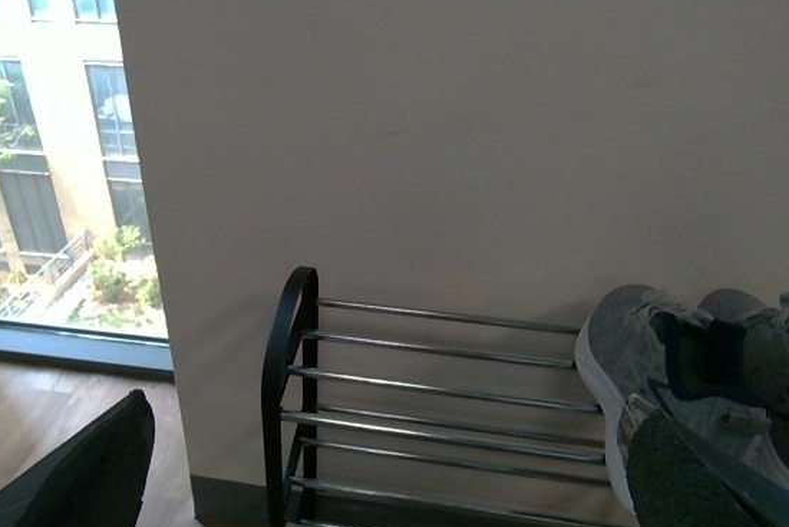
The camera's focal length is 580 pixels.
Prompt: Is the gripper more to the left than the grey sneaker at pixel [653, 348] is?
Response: yes

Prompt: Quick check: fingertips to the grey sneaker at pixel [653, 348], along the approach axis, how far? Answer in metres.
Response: Approximately 0.272 metres.

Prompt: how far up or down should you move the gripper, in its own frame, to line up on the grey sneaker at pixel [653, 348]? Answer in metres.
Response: 0.183 metres down.

